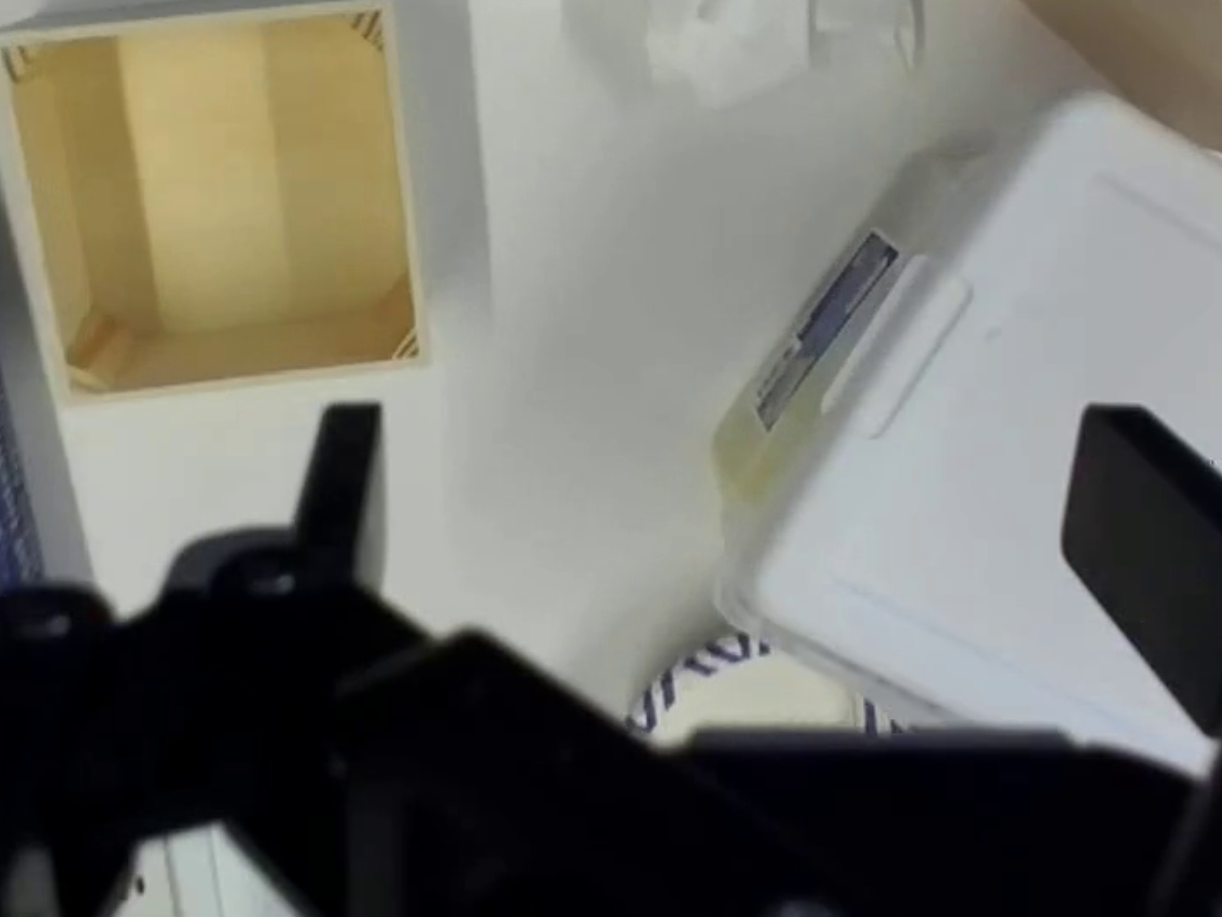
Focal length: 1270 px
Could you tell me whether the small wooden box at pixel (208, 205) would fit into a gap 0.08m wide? no
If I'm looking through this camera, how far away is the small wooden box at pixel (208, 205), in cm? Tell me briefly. The small wooden box at pixel (208, 205) appears at a camera distance of 49.2cm.
